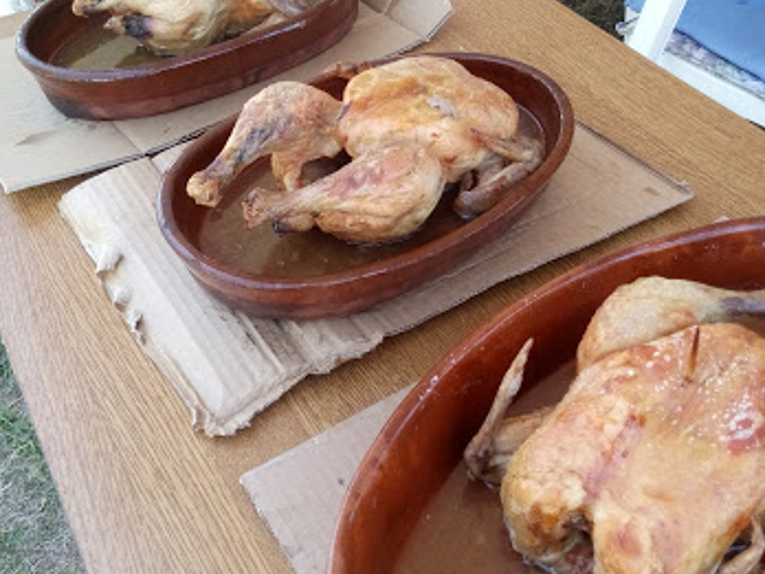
<question>Which object lies further away from the lens, the surface at (x=671, y=146) or the brown paper mat at pixel (x=297, y=350)?</question>
<answer>surface at (x=671, y=146)</answer>
<question>How far off is the terracotta baking dish at pixel (x=339, y=262) from whoever took this picture in inches? Just the number.</question>
<answer>45.8</answer>
<question>Length of the straight line joining the brown paper mat at pixel (x=297, y=350) and the roast chicken at pixel (x=381, y=148) in inches? Just the number.</question>
<answer>7.5</answer>
<question>Any idea how far the terracotta baking dish at pixel (x=339, y=262) is from the surface at (x=671, y=146) in inches? Just the number.</question>
<answer>14.9</answer>
<question>What's the camera's distance to the roast chicken at pixel (x=381, y=148) in inches? Just the number.</question>
<answer>45.9</answer>
